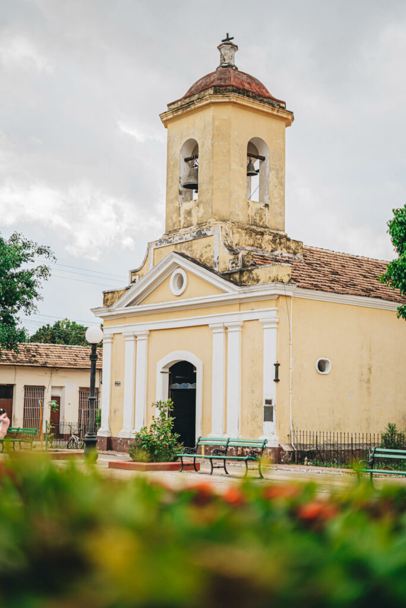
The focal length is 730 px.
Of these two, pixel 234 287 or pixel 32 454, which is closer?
pixel 32 454

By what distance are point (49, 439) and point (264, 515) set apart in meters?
21.0

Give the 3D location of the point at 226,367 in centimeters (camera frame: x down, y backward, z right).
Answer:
(172, -1981, 65)

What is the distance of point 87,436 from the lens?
1664 cm

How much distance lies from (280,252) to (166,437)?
762 centimetres

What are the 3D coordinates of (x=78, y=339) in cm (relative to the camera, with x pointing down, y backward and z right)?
(275, -5675, -966)

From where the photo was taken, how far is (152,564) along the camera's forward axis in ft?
5.47

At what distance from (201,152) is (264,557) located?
20534mm

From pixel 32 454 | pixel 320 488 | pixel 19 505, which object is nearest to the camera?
pixel 19 505

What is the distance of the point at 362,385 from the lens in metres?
20.5

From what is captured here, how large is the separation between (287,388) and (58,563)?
16988 mm

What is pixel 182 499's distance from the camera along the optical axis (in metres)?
2.51

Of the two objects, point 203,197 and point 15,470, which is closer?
point 15,470

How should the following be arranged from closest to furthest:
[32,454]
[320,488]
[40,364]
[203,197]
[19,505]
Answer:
[19,505], [32,454], [320,488], [203,197], [40,364]

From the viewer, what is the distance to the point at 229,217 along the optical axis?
69.3 ft

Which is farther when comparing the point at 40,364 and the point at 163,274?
the point at 40,364

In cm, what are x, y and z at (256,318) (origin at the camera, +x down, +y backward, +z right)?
(38, -1900, 139)

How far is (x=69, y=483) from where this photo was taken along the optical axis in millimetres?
2436

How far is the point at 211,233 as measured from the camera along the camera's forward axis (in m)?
20.8

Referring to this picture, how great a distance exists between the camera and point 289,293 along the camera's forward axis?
18.6 metres

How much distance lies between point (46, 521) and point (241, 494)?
2.73ft

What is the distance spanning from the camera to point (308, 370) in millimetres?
19125

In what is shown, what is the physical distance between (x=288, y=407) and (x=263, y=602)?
17088 mm
